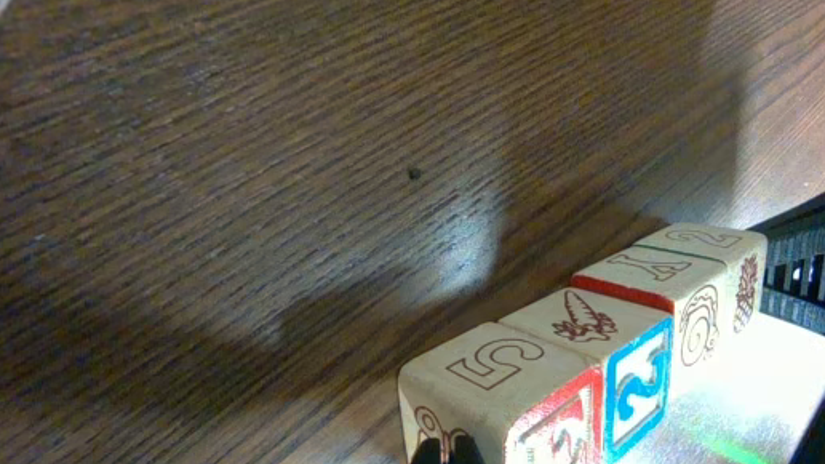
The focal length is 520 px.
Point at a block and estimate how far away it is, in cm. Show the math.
Position in the image: (605, 328)
Endpoints: (563, 290), (659, 419)
Size in pixels = sqrt((659 - 563)^2 + (419 - 290)^2) = 161 px
True size: about 3.9 cm
Depth = focal length * true size / size in pixels = 520 * 3.9 / 161 = 12.6 cm
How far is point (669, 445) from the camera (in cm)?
22.1
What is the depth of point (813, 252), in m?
0.163
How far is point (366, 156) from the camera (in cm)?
9.4
